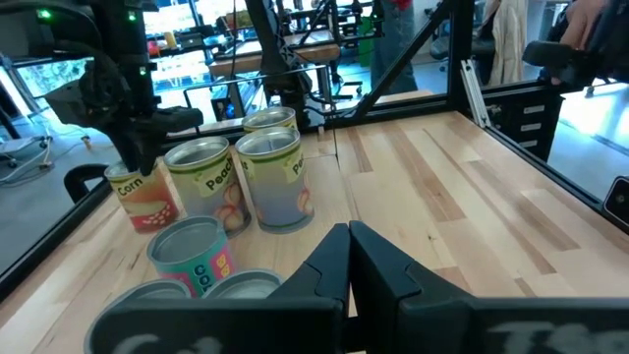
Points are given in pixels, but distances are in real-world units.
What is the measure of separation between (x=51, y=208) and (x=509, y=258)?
9.299 feet

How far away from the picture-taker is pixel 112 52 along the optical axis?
345mm

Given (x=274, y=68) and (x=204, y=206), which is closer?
(x=204, y=206)

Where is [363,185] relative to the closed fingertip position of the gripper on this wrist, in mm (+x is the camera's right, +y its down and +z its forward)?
(61, -11, 390)

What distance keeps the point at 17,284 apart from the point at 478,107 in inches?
31.19

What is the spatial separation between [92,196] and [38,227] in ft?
6.767

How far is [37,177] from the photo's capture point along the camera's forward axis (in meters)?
2.760

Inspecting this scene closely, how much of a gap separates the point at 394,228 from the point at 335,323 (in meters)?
0.380

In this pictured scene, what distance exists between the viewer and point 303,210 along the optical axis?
1.165 feet

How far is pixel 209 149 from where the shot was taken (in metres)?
0.338

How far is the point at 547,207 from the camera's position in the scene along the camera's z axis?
0.393 meters

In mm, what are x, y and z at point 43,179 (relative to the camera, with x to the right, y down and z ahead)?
(-2350, -8, 2703)

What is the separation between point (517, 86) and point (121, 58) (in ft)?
2.576

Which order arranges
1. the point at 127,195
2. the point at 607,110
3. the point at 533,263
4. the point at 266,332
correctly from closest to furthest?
1. the point at 266,332
2. the point at 533,263
3. the point at 127,195
4. the point at 607,110

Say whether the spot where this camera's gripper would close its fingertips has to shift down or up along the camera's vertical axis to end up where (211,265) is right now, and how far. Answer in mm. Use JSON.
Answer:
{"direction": "down", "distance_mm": 51}

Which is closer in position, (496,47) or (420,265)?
(420,265)

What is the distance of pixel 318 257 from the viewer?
7.7 centimetres

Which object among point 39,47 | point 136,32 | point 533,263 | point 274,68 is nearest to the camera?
point 39,47

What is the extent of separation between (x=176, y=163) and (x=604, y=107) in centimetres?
349.4

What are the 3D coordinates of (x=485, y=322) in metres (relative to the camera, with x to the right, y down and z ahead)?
(0.019, 0.016, 0.036)

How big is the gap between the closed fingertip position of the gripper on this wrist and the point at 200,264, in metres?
0.185

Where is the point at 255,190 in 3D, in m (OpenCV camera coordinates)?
(-0.065, 0.010, 0.334)

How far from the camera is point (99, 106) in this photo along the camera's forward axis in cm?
32.9

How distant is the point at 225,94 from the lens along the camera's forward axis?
8.314ft

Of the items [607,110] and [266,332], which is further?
[607,110]

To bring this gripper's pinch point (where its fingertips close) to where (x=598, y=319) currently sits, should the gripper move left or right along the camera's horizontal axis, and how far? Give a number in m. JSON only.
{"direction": "right", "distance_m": 0.021}

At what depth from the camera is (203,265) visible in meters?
0.257
